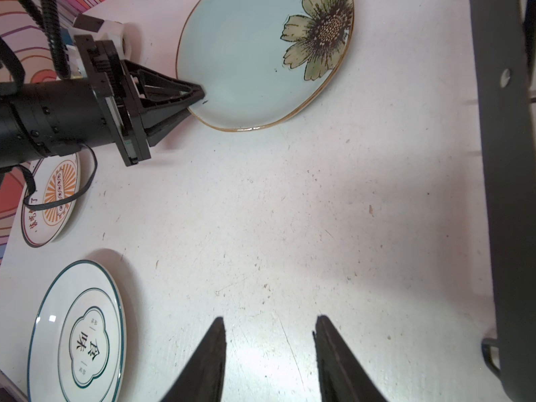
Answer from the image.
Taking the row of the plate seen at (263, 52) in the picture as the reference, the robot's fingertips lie below it.
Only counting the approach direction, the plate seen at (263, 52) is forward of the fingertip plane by 24 cm.
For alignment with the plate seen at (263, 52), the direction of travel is left.
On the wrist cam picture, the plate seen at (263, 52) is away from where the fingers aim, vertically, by 12 cm up.
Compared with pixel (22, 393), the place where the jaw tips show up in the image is higher.
